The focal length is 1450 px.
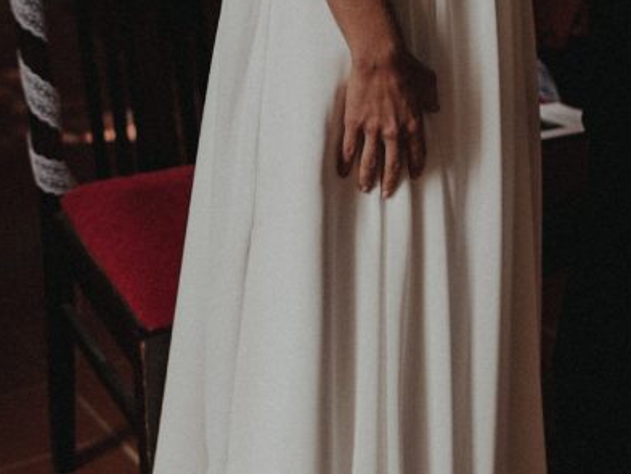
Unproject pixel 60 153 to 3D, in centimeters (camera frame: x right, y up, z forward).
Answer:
(-48, 16, 269)

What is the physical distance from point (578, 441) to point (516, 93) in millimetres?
870

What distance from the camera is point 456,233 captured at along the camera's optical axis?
1900 millimetres

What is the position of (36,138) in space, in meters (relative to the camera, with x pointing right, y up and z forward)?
(-0.51, 0.18, 2.64)

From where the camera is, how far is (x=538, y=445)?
216cm

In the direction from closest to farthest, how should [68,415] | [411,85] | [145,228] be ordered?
[411,85] < [145,228] < [68,415]

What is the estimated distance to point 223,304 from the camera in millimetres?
1958

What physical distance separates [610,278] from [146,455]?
2.69 ft

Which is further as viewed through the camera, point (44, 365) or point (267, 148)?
point (44, 365)

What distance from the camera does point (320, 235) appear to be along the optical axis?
1.80 metres

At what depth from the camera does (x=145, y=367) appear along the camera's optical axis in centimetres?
226

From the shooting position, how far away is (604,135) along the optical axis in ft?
7.81

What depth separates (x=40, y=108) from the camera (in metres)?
2.61

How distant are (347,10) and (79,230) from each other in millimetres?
922

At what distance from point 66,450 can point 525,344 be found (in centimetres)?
118

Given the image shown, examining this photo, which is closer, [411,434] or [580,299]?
[411,434]

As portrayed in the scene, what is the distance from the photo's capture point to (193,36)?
8.43 ft

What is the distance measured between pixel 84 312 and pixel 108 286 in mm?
1079

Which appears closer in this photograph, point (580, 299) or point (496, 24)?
point (496, 24)

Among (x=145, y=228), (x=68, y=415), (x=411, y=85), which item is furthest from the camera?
(x=68, y=415)

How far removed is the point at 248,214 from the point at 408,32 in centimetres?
31

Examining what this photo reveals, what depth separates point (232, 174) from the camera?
1.90 metres

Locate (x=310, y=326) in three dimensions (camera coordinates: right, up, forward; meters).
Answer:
(-0.01, -0.11, 1.84)
